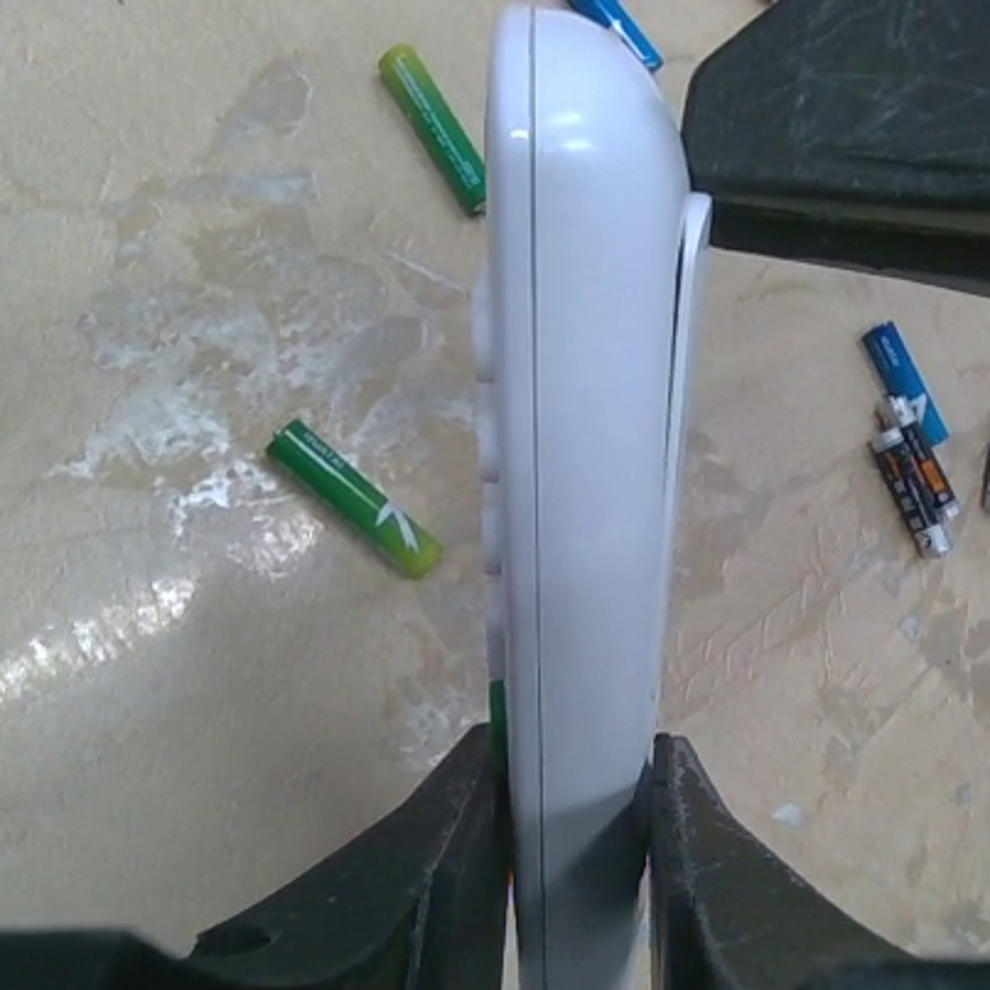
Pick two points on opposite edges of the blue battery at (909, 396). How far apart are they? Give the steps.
Real span ≈ 4.3 cm
Edge pixels: (875, 326), (934, 445)
Apparent span = sqrt((934 - 875)^2 + (445 - 326)^2) = 133 px
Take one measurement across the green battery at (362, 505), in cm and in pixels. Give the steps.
Real span ≈ 4.3 cm
Edge pixels: (277, 431), (431, 565)
Apparent span = sqrt((431 - 277)^2 + (565 - 431)^2) = 204 px
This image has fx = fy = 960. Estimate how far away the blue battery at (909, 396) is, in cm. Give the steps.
Distance = focal length * real span / apparent span = 960 * 4.3 / 133 = 31.0 cm
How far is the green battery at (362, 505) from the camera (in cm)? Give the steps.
Distance = focal length * real span / apparent span = 960 * 4.3 / 204 = 20.2 cm
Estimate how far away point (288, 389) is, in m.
0.21
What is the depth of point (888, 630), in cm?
29.2
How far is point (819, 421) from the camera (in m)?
0.29
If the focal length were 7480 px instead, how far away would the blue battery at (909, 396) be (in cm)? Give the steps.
Distance = focal length * real span / apparent span = 7480 * 4.3 / 133 = 241.8 cm
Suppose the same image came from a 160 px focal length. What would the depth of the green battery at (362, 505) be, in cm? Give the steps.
Distance = focal length * real span / apparent span = 160 * 4.3 / 204 = 3.4 cm
